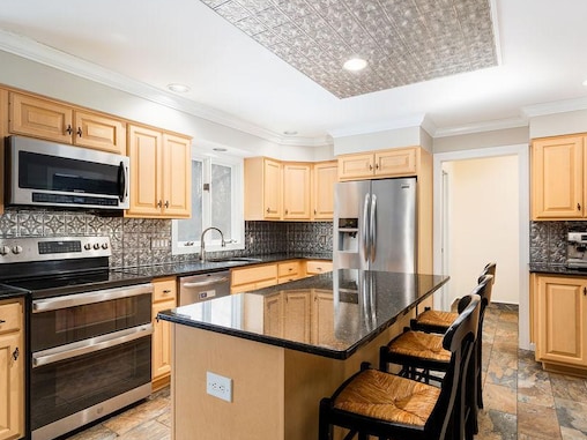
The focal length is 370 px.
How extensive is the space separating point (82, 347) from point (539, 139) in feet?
13.9

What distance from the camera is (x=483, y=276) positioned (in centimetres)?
227

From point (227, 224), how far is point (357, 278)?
2.48 meters

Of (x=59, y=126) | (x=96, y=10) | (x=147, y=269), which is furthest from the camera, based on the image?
(x=147, y=269)

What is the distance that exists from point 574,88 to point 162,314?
3.70 meters

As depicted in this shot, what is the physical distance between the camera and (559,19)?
2.12m

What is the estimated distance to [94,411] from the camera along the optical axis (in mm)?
2410

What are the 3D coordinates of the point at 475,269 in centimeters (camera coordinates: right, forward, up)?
(302, 611, -83)

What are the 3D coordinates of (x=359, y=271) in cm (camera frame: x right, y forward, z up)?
(52, 289, -41)

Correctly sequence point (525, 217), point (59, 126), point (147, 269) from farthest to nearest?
1. point (525, 217)
2. point (147, 269)
3. point (59, 126)

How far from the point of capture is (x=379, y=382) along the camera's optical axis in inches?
60.3

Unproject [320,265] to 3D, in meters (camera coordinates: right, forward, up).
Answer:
(0.34, 4.68, -0.57)

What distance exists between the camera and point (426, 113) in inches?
151

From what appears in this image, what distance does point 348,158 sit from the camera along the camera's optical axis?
14.5ft

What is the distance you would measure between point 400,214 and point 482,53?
1834 mm

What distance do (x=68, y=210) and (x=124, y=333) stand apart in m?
1.03

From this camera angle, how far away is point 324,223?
17.3 feet

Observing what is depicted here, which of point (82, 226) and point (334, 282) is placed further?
point (82, 226)

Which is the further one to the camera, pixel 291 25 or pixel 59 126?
pixel 59 126

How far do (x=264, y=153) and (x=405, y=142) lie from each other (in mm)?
1692

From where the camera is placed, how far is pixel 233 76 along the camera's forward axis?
9.68 feet

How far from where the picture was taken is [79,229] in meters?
2.92

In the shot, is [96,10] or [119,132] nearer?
[96,10]
